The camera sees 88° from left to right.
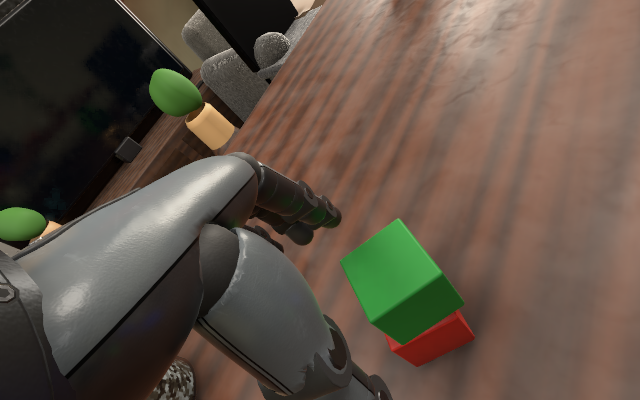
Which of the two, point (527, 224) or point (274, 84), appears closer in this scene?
point (527, 224)

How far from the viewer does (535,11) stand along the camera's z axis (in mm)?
402

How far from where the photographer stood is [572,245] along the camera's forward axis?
0.796 feet

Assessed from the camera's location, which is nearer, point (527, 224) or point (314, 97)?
point (527, 224)

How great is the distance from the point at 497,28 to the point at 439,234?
29.9 centimetres

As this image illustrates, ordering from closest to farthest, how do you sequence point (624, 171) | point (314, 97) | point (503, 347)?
point (503, 347) < point (624, 171) < point (314, 97)

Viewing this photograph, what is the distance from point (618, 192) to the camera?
9.67 inches

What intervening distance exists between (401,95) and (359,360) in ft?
1.11

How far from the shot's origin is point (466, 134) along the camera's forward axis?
35.4 centimetres

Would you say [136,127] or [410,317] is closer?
[410,317]

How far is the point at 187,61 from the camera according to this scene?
351.7 cm

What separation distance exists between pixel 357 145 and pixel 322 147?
6.3cm

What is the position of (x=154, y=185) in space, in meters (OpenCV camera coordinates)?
(-0.046, -0.004, 0.092)

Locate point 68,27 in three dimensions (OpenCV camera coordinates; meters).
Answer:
(-1.260, -0.864, 1.663)

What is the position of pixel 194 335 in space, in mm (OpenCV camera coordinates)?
(-156, 168, 412)

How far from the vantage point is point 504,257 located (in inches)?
10.39

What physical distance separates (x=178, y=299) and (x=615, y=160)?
0.33 meters

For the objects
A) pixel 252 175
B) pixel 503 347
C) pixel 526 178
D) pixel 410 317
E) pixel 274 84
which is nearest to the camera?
pixel 252 175

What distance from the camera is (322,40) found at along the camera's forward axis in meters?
0.71

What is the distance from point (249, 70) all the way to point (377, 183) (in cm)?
143.7

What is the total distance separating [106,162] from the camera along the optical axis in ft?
5.99

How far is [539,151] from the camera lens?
0.977 ft

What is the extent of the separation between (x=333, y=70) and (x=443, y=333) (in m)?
0.51
